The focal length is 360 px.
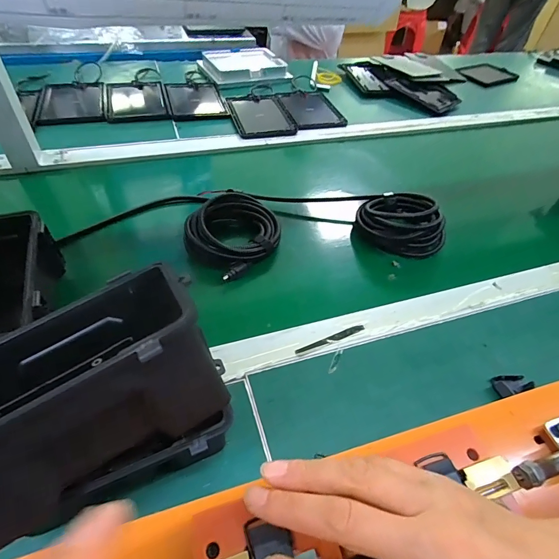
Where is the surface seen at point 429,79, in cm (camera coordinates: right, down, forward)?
(36.2, -48.5, 86.5)

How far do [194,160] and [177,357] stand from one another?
0.558 metres

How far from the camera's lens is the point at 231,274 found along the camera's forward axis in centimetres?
44.9

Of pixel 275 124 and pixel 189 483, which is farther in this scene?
pixel 275 124

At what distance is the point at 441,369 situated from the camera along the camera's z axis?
40.6cm

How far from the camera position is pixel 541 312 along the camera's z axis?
450 millimetres

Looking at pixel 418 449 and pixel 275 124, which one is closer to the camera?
pixel 418 449

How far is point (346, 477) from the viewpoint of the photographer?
18.1 cm

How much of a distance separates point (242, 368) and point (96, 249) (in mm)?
546

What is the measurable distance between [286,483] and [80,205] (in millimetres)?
642

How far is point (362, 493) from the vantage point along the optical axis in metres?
0.176

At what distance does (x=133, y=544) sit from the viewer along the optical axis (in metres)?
0.183

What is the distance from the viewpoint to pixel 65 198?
0.637 m

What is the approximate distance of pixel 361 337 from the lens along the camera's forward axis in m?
0.413

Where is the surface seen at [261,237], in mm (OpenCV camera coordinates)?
(-25, -58, 485)

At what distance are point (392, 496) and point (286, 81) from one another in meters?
0.884

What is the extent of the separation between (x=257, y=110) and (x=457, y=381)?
61.3cm

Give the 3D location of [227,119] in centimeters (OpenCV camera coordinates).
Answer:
(-10.5, -32.1, 71.5)

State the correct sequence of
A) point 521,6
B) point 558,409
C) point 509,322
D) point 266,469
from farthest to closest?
point 521,6 > point 509,322 > point 558,409 > point 266,469

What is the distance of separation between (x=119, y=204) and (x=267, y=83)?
437mm

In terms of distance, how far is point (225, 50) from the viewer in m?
0.877

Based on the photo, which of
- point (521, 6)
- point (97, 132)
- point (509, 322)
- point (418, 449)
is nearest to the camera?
point (418, 449)

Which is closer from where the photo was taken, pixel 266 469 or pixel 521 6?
pixel 266 469
